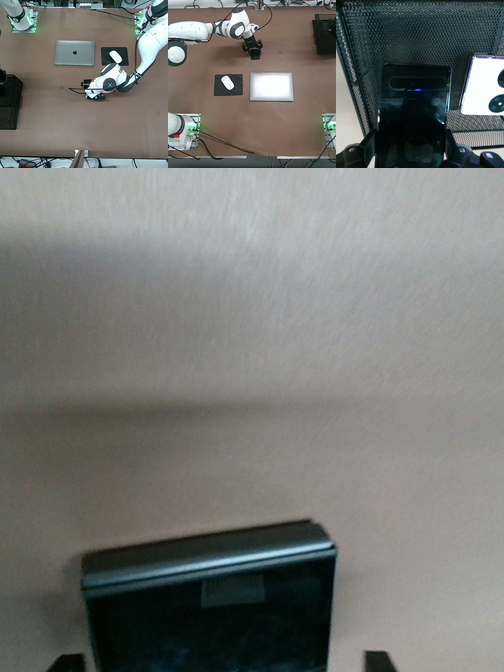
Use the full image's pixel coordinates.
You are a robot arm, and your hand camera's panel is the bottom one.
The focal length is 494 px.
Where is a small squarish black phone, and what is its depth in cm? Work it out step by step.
Pixel: (211, 646)
Endpoints: (97, 669), (330, 632)
Size in pixels = sqrt((330 - 97)^2 + (669 - 632)^2) = 236 px
Physical size: about 7.1 cm
Distance = focal length * physical size / size in pixels = 494 * 7.1 / 236 = 14.9 cm
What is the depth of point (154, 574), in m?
0.13
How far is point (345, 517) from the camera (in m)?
0.16
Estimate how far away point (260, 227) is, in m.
0.12
